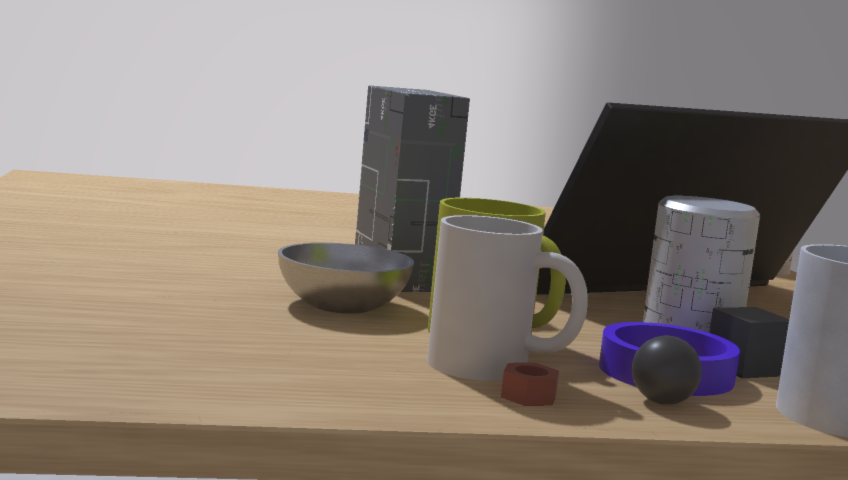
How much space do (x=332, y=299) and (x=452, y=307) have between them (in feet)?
0.464

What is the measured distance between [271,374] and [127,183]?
763 mm

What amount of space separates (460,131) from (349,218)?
0.376m

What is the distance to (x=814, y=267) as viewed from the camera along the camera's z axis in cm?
65.6

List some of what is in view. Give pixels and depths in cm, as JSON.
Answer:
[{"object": "can", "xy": [699, 260], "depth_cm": 78.6}, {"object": "nut", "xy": [530, 384], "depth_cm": 64.9}]

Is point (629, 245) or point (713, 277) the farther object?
point (629, 245)

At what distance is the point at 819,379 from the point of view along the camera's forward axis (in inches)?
25.77

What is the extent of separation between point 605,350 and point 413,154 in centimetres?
25.1

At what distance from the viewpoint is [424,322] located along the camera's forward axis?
0.823 m

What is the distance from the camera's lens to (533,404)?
65.2 cm

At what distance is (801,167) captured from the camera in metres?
0.980

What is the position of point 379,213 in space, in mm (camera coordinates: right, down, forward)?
(-38, -23, 928)

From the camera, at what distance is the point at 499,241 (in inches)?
26.62

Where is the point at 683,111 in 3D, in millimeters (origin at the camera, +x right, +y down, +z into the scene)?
(208, -103, 869)

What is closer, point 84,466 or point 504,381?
point 84,466

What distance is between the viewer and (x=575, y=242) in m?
0.926

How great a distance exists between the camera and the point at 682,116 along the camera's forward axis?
87.0 centimetres
